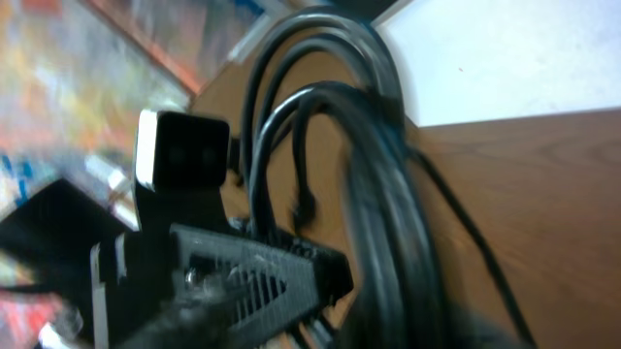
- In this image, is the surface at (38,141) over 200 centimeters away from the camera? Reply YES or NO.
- NO.
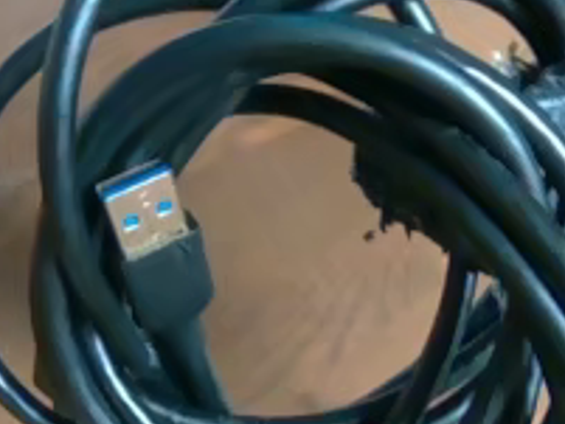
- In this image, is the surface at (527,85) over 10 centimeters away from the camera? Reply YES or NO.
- YES.
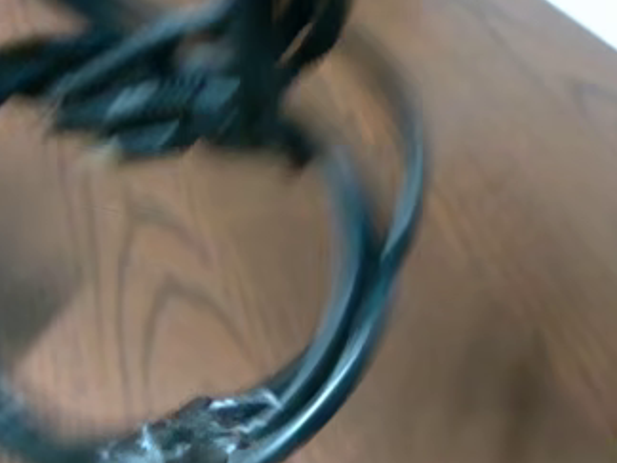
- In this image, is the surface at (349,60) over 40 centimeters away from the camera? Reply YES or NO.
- YES.
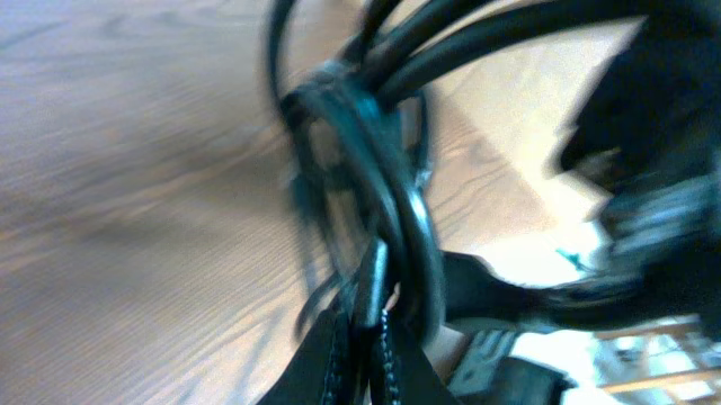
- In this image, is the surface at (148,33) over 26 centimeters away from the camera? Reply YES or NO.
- YES.
